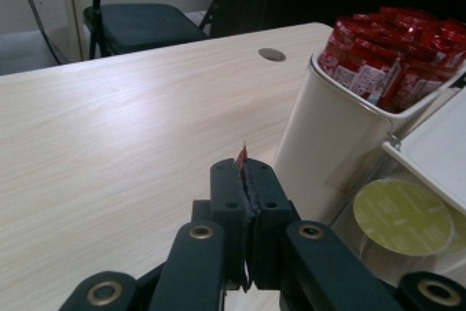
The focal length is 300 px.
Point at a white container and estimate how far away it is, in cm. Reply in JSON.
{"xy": [338, 128], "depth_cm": 18.6}
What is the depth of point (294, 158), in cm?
22.6
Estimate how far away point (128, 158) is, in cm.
29.4
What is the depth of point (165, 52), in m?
0.460
